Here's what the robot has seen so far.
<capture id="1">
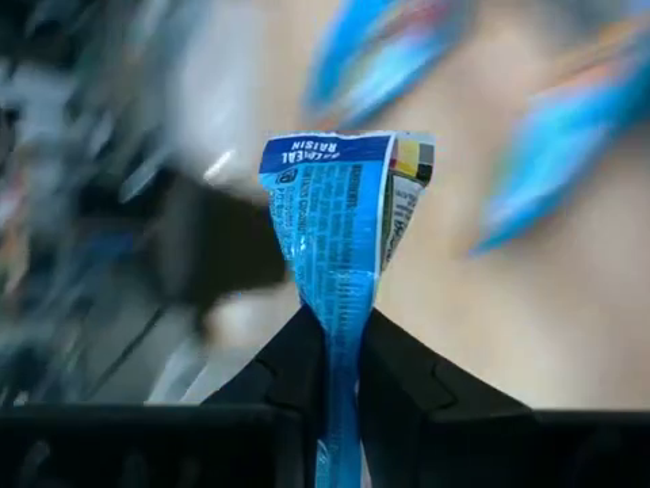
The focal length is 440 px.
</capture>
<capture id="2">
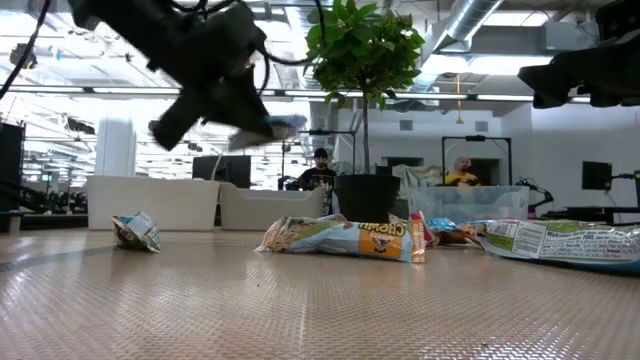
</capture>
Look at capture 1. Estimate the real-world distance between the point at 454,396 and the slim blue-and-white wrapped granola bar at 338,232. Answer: 4.0 cm
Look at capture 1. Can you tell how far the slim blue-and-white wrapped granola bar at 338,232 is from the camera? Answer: 9.1 cm
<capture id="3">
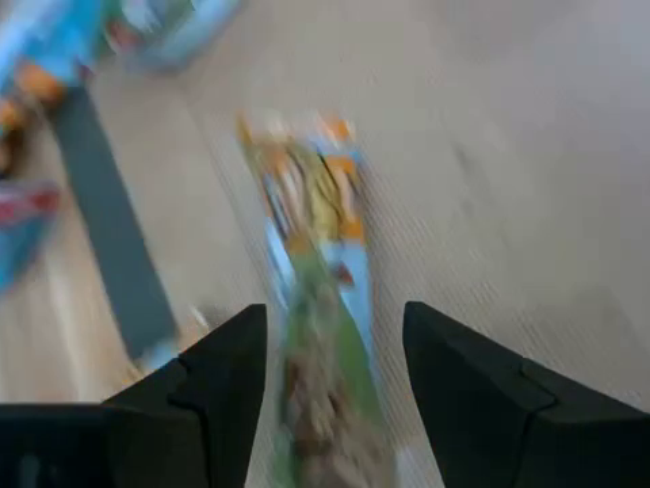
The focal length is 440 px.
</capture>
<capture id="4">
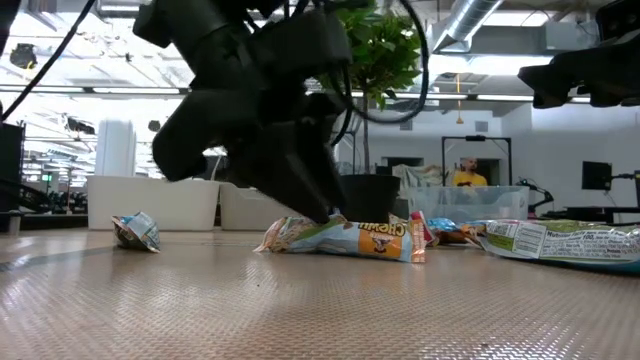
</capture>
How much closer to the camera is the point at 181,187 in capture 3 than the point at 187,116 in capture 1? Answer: 39.6 cm
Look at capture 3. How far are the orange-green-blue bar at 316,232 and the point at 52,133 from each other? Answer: 15.1 cm
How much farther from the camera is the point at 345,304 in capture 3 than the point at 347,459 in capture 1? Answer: 3.1 cm
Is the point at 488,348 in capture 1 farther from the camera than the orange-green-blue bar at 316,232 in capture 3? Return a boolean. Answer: true
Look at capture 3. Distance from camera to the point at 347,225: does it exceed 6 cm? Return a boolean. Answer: true
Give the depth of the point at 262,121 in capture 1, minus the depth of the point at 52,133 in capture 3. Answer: 22.2 cm
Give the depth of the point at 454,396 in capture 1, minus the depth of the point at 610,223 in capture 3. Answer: -6.1 cm
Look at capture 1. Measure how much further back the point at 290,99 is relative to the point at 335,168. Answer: 28.5 cm
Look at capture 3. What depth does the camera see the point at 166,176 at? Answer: 17.0 cm
